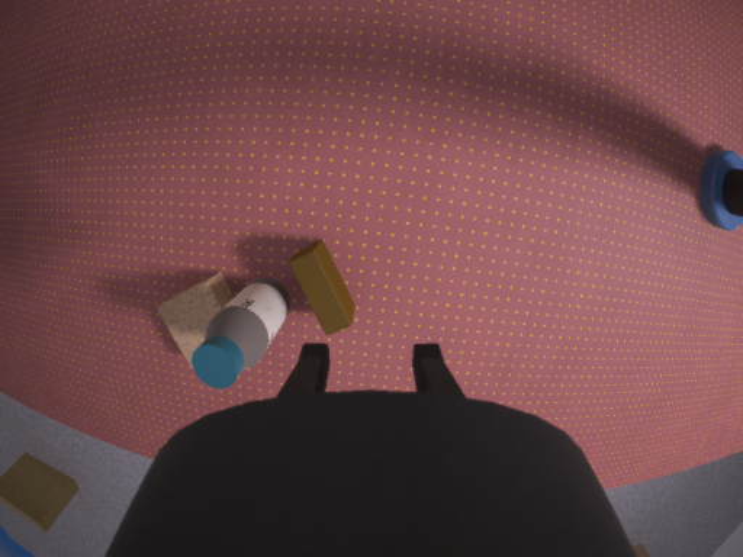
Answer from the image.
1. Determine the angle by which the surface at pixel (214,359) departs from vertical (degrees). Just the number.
90
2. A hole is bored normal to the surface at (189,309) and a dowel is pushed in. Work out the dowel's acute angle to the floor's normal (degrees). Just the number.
0
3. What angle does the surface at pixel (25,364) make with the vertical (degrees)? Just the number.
90
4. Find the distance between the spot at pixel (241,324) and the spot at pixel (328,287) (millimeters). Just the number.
66
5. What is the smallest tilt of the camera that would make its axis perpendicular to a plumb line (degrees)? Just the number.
74
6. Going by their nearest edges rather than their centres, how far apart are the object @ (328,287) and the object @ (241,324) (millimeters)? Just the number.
27
